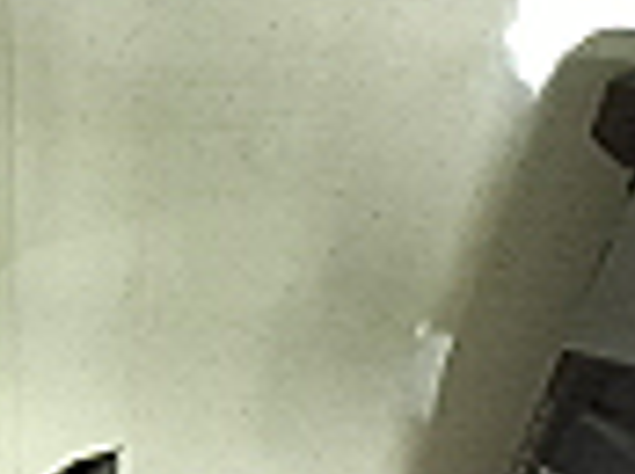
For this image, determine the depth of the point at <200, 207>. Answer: Approximately 76.5 centimeters.
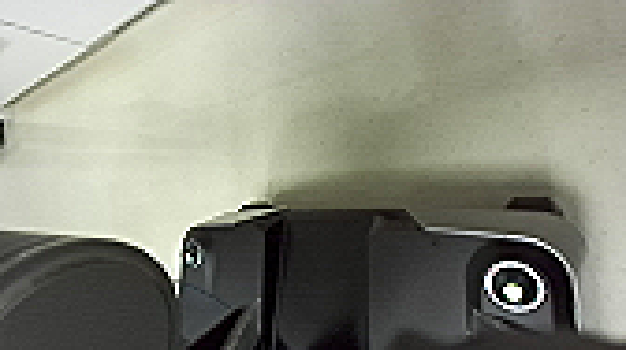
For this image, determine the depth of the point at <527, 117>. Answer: Approximately 60.4 centimeters.
